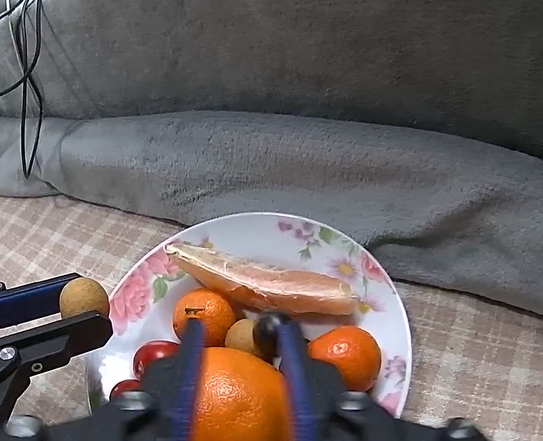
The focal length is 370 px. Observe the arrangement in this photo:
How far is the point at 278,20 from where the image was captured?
186mm

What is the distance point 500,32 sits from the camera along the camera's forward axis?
0.449 ft

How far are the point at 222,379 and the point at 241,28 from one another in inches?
7.45

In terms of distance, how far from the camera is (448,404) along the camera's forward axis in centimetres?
16.8

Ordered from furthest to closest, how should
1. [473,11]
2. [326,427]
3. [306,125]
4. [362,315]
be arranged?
[306,125], [362,315], [473,11], [326,427]

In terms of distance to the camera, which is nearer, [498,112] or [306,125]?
[498,112]

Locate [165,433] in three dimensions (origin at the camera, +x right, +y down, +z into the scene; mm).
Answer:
(-22, 46, 67)

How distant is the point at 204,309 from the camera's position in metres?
0.193

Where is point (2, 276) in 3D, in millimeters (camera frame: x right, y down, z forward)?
(-264, 53, 289)

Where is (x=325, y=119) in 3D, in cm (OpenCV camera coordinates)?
(3.4, -6.3, 22.2)

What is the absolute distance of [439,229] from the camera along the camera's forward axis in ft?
0.647

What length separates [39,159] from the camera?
0.327 meters

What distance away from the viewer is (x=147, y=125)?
26.6cm

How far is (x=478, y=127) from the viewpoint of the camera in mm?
184

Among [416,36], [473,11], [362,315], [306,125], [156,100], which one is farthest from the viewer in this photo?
[156,100]

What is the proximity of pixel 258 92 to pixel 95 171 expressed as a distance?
0.515ft

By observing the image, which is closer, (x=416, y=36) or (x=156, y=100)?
(x=416, y=36)

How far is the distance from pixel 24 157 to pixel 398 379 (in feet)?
1.310

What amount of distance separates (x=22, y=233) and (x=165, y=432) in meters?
0.355

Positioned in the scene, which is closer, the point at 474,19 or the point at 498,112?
the point at 474,19

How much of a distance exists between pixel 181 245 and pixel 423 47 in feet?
0.576

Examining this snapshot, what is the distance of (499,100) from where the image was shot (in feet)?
0.539

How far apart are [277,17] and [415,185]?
12.2 centimetres
